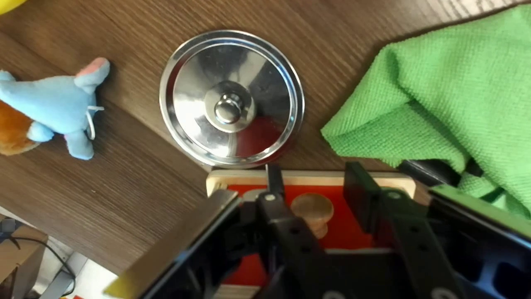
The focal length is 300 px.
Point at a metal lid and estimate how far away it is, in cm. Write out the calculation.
Location: (195, 89)
Edge pixels: (159, 99), (304, 99)
Size in the image = 304 - 159 = 145 px
Actual size ≈ 10.1 cm
Distance = focal length × actual size / size in the image = 300 × 10.1 / 145 = 20.9 cm
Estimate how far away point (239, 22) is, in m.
0.186
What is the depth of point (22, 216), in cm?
28.5
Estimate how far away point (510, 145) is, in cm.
17.3
